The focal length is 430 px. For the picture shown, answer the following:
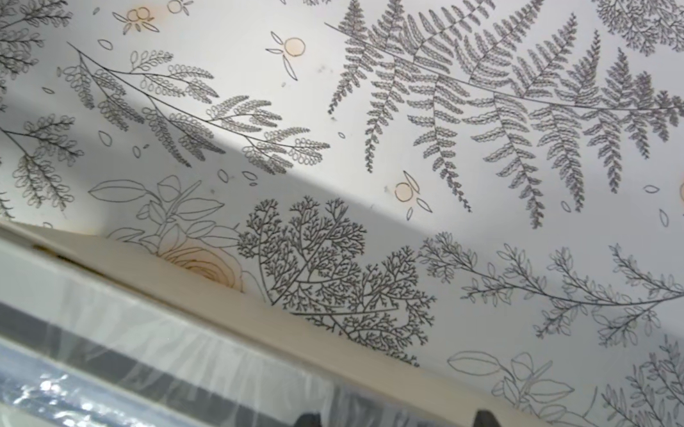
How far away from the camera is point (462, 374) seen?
16.4 cm

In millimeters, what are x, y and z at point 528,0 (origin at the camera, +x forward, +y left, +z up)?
(182, -85, 90)

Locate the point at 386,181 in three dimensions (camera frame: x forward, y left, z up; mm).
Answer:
(174, -19, 12)

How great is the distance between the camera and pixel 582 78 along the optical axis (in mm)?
177

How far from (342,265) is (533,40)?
124 mm

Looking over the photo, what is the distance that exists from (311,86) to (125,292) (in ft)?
0.34

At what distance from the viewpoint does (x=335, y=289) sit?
169 millimetres

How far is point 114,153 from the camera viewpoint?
178mm

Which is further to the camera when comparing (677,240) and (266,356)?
(677,240)

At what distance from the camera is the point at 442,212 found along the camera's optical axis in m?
0.17

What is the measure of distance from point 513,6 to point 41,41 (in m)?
0.20

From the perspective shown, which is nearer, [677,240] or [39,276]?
[39,276]

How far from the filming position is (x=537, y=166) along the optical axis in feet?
0.57

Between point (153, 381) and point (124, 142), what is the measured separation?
4.10 inches

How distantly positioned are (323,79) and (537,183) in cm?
9.8

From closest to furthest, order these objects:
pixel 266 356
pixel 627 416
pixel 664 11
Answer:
pixel 266 356 → pixel 627 416 → pixel 664 11

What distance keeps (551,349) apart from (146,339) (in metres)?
0.14

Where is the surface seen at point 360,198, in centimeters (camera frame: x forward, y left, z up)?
(17.3, -0.9, 0.6)

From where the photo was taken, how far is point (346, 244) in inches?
6.73

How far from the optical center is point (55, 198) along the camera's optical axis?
176 mm

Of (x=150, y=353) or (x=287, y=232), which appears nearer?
(x=150, y=353)

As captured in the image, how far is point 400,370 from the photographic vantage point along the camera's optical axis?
6.11 inches

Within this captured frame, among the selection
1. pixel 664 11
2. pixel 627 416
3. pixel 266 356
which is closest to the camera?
pixel 266 356
